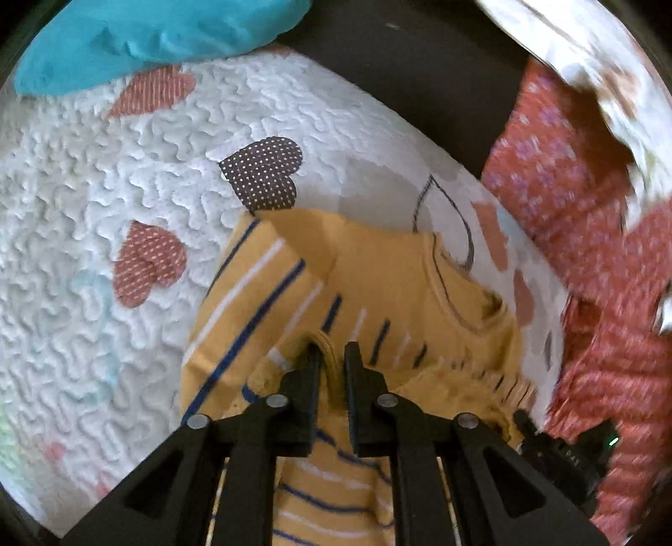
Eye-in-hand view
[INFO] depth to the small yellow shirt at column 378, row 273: 20.2 cm
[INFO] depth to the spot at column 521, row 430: 19.6 cm
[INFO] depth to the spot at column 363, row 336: 17.8 cm
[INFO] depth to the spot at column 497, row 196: 36.7 cm
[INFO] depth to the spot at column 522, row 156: 28.2 cm
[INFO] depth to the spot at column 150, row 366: 13.5 cm
